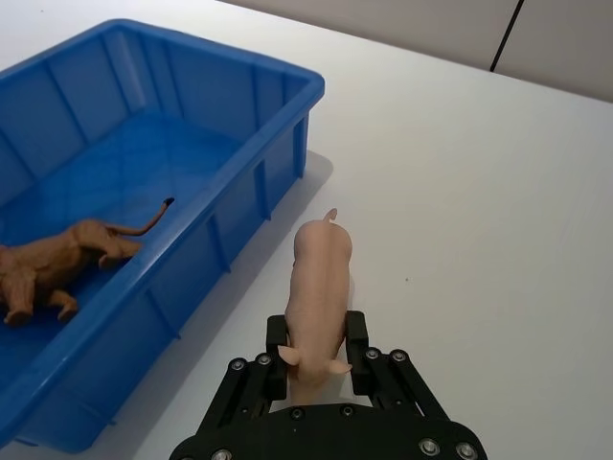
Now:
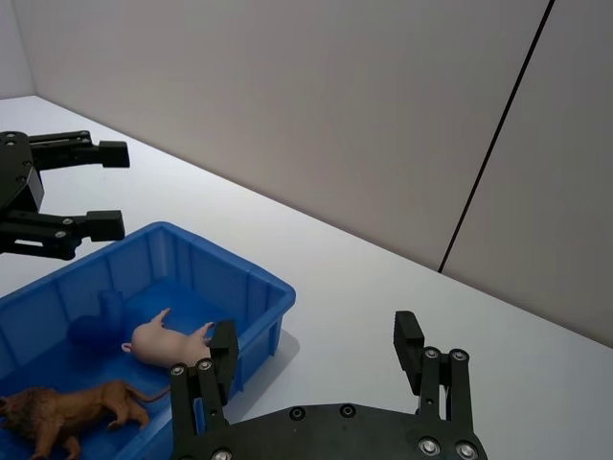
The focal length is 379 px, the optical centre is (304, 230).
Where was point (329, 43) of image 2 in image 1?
out of view
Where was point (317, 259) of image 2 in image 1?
[336, 72]
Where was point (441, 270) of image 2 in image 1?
[493, 68]
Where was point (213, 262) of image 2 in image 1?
[200, 62]
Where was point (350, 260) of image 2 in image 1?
[378, 69]
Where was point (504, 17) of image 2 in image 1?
out of view
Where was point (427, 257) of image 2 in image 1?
[474, 55]
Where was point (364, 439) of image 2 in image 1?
on the gripper
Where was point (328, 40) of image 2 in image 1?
out of view
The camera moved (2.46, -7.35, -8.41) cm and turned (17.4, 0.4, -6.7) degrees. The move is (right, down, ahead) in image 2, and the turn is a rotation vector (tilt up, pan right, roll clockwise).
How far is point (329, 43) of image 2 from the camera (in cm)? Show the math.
In image 1: out of view, so can't triangulate
Depth ≈ 46.5 cm
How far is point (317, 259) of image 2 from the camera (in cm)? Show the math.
In image 1: (336, 72)
Lens distortion: small
Corrected for the turn = (336, 72) rotated by (-17.4, -0.4, 6.7) degrees = (342, 199)
Disparity in y = 199 − 259 = -60 px
Pixels from centre = 199 − 230 = -31 px
Depth = (focal length × move down − pixels from centre × move ahead) ÷ disparity = (379 × (-7.35) − (-31) × (-8.41)) ÷ (-60) = (-2785.65 − 260.71) ÷ (-60) = -3046.36 ÷ (-60) = 50.8 cm
